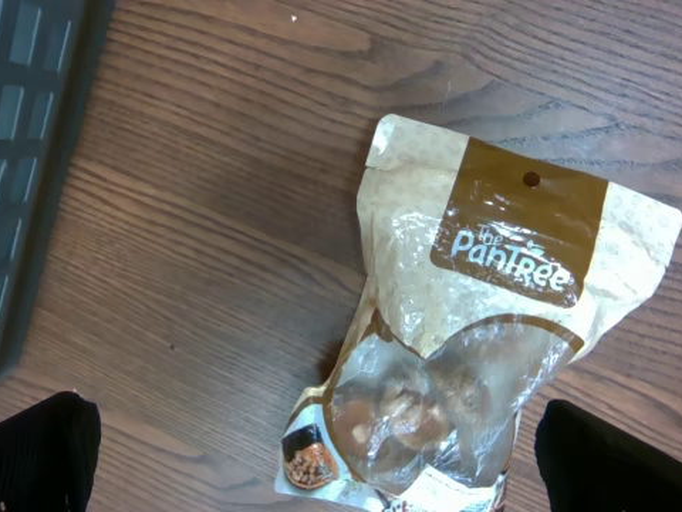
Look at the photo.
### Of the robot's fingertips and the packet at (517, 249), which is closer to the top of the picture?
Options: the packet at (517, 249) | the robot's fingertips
the packet at (517, 249)

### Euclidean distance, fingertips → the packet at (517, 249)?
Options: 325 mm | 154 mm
154 mm

